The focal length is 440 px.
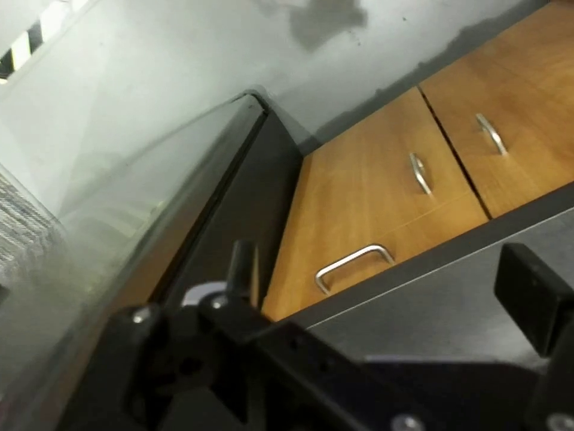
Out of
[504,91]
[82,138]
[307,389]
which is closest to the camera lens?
[307,389]

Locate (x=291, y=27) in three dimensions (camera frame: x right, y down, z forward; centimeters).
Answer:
(1.2, -49.1, 114.5)

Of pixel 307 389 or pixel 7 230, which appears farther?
pixel 7 230

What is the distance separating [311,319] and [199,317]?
40.5 centimetres

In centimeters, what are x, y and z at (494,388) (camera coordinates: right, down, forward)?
(4.1, 3.5, 8.7)

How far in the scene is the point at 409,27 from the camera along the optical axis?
110.2 cm

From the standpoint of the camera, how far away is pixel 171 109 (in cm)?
132.3

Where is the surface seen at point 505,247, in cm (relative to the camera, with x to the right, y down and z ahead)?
(7.7, 1.1, 15.3)

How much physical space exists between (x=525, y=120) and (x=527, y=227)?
0.29 metres

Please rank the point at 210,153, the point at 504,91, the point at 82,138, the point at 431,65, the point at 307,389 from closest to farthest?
1. the point at 307,389
2. the point at 504,91
3. the point at 210,153
4. the point at 431,65
5. the point at 82,138

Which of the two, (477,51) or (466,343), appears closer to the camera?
(466,343)

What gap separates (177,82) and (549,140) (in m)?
1.02

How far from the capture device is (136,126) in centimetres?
137.2

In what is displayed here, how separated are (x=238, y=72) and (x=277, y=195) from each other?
44.8 centimetres

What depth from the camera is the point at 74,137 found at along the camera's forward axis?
1432 millimetres

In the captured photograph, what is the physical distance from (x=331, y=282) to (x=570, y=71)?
0.48 meters

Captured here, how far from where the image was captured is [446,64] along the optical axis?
114.0 centimetres

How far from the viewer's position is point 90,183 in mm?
1506

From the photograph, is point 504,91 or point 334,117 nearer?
point 504,91

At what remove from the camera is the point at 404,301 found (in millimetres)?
455

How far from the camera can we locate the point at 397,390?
7.7 centimetres

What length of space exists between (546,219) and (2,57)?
1.52m

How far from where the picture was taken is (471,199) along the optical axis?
0.55 metres
